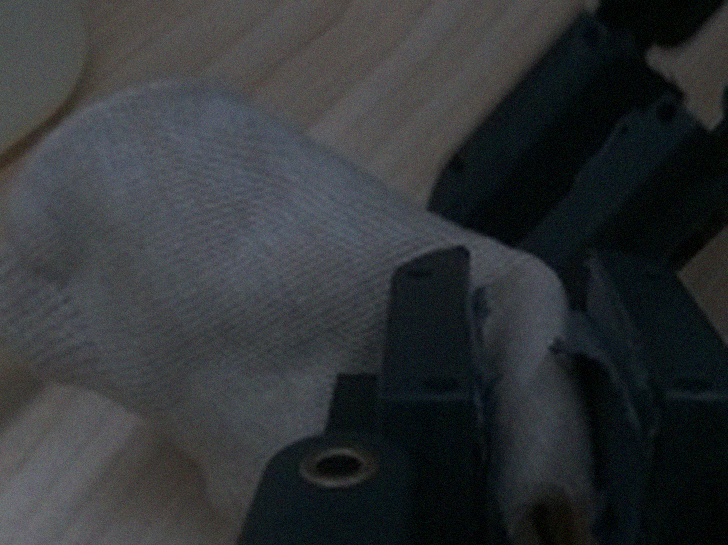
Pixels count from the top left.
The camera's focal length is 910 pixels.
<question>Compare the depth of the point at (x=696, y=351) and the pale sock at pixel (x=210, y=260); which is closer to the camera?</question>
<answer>The point at (x=696, y=351).</answer>
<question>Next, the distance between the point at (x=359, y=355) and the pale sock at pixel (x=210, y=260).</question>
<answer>Approx. 0.7 in.</answer>
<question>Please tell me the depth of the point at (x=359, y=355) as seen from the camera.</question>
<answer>Approx. 3.9 in.</answer>
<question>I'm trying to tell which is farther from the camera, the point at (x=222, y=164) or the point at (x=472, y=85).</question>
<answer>The point at (x=472, y=85).</answer>
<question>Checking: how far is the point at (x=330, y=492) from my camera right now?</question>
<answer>Approx. 2.6 in.</answer>
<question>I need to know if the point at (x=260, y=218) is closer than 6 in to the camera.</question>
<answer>Yep.</answer>
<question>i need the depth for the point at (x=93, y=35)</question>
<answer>Approx. 8.0 in.</answer>
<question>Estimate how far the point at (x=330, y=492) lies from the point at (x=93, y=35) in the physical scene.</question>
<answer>Approx. 6.3 in.</answer>
